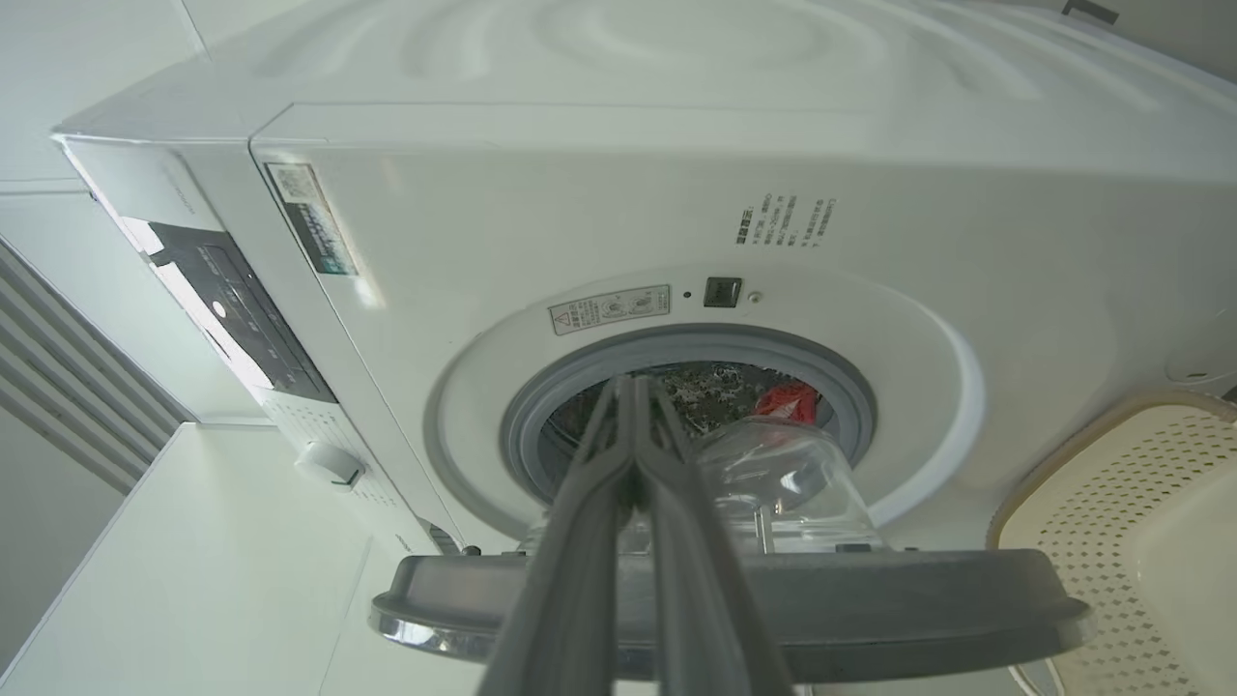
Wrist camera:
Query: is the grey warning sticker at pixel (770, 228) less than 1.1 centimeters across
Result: No.
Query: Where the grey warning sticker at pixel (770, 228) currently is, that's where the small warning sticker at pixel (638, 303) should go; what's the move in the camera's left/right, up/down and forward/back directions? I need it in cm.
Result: Right by 6.5 centimeters, up by 3.3 centimeters, back by 5.7 centimeters.
